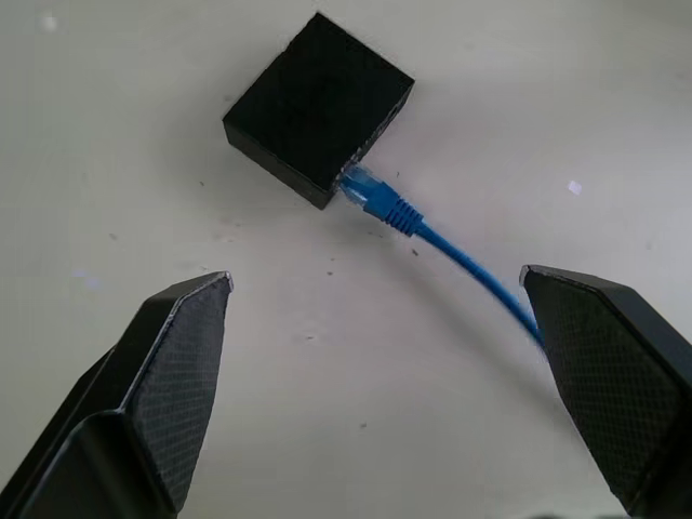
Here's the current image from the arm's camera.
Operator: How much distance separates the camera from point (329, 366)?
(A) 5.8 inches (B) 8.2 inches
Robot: (A) 5.8 inches
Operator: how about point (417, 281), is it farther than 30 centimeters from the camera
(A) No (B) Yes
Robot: (A) No
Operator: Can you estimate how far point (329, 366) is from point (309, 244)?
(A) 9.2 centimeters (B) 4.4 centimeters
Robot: (B) 4.4 centimeters
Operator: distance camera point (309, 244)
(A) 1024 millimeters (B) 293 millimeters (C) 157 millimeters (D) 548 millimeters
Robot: (C) 157 millimeters
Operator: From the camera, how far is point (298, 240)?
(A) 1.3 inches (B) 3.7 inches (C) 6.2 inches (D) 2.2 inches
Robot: (C) 6.2 inches
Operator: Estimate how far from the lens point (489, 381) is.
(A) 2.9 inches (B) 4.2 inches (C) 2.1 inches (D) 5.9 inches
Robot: (D) 5.9 inches
